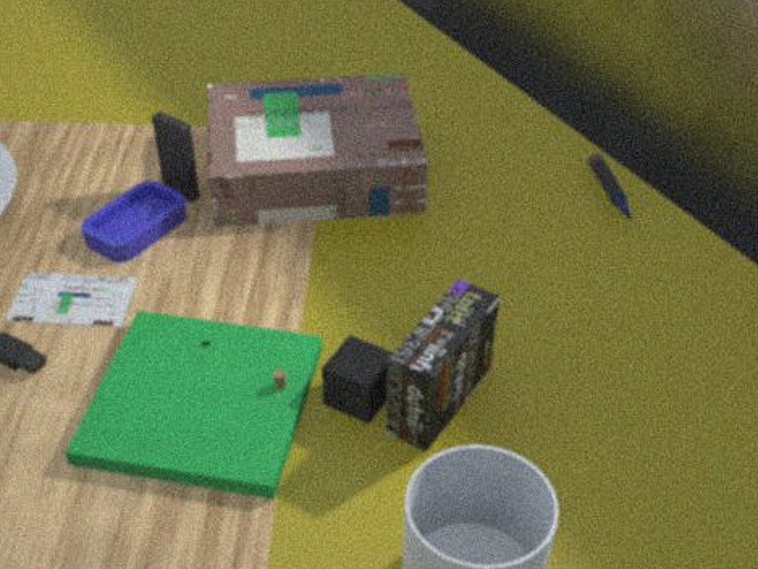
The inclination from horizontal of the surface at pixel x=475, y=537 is 0 degrees.
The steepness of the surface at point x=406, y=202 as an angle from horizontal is 90 degrees.
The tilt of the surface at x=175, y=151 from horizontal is 90 degrees.
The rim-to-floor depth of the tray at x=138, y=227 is 1.0 centimeters.
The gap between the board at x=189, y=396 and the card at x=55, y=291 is 1.2 centimeters.
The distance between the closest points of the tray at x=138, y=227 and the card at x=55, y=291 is 1.7 centimeters.
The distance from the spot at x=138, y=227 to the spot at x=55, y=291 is 8.8 centimeters.
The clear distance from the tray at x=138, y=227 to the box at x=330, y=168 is 2.2 centimeters.
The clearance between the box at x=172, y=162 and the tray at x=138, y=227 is 0.9 centimeters.
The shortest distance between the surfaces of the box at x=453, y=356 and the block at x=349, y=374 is 1.3 centimeters.
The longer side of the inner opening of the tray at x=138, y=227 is 6.7 centimeters.
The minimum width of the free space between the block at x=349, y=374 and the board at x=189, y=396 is 1.2 centimeters.
